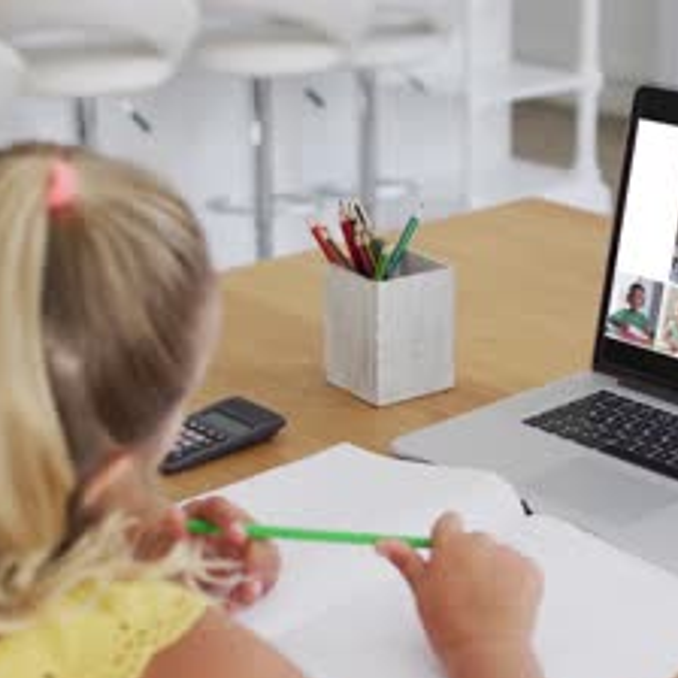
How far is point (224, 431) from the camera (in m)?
1.31
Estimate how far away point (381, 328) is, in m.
1.40
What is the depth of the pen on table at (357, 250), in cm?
139.5
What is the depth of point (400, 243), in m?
1.39
